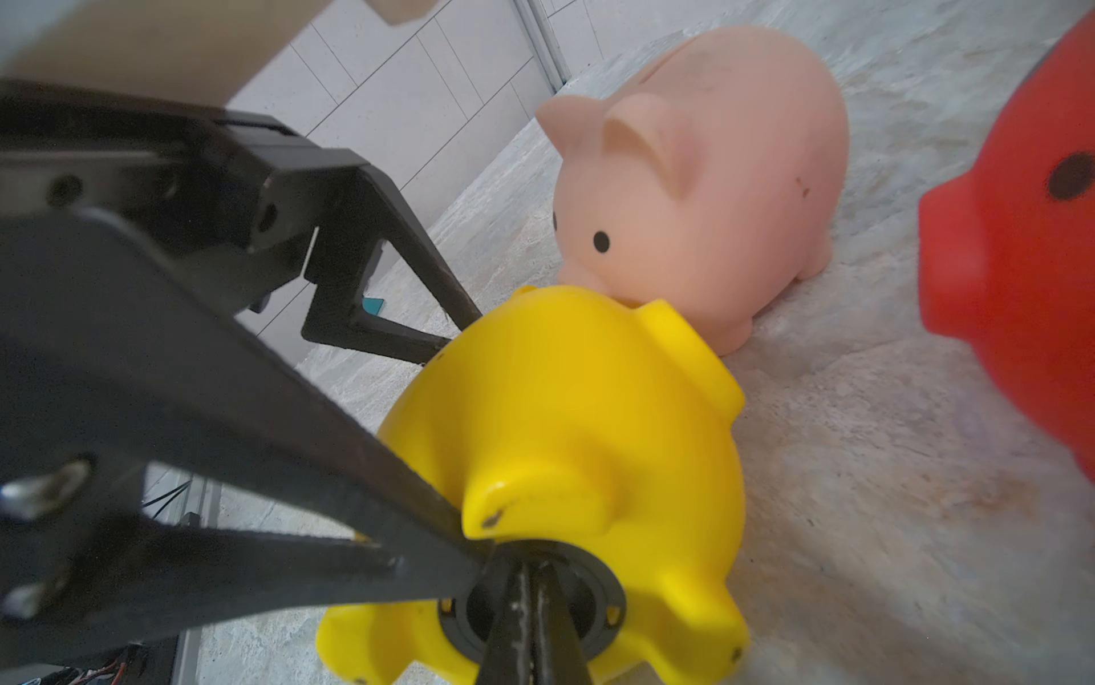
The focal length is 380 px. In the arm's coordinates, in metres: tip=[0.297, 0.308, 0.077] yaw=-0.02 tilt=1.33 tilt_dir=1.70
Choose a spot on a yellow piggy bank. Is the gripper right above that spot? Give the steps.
Yellow piggy bank: pixel (564, 419)
Going straight down, the gripper lands at: (532, 582)
Gap right in the picture ~ 0.026 m
Gap up in the picture ~ 0.017 m
Picture right, in the arm's axes = (cos(yaw), sin(yaw)) = (cos(-0.02), sin(-0.02)) = (1.000, -0.020)
Picture up, in the arm's axes = (-sin(yaw), cos(yaw)) = (0.020, 1.000)
Move = gap right * picture right + gap up * picture up = 0.026 * (1.000, -0.020) + 0.017 * (0.020, 1.000) = (0.026, 0.016) m
New position = tip + move = (0.297, 0.308) + (0.026, 0.016) = (0.323, 0.324) m
Distance to move = sqrt(0.026**2 + 0.016**2) = 0.031 m
Lined up (within 0.02 m)? 0.031 >= 0.02, so no
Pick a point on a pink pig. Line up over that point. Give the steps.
Pink pig: pixel (705, 162)
Going straight down, the gripper lands at: (532, 582)
Gap right in the picture ~ 0.077 m
Gap up in the picture ~ 0.089 m
Picture right, in the arm's axes = (cos(yaw), sin(yaw)) = (cos(-0.02), sin(-0.02)) = (1.000, -0.020)
Picture up, in the arm's axes = (-sin(yaw), cos(yaw)) = (0.020, 1.000)
Move = gap right * picture right + gap up * picture up = 0.077 * (1.000, -0.020) + 0.089 * (0.020, 1.000) = (0.079, 0.087) m
New position = tip + move = (0.297, 0.308) + (0.079, 0.087) = (0.376, 0.395) m
Distance to move = sqrt(0.079**2 + 0.087**2) = 0.118 m
Lined up to begin with (within 0.02 m)? 0.118 >= 0.02, so no
